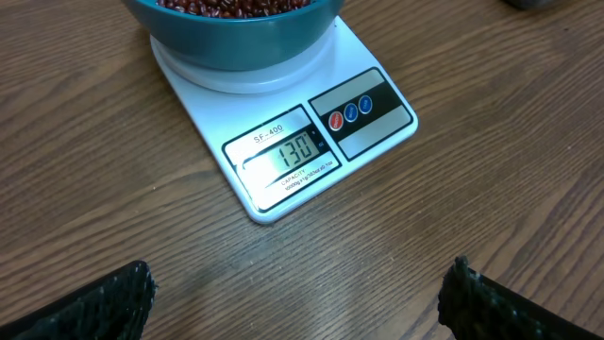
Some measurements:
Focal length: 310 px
[request] Range to the scale at (x=282, y=150)? No need to be exact.
[reply] about 22 centimetres
[request] Which is nearer to the camera, would you say: point (x=446, y=151) or point (x=584, y=92)?
[reply] point (x=446, y=151)
[request] For the log: distance between point (x=584, y=92) and the scale at (x=282, y=150)? No need to be exact.
[reply] about 30 centimetres
[request] Give an estimate of the distance between point (x=154, y=141) and point (x=291, y=262). No need to be exact.
[reply] about 14 centimetres
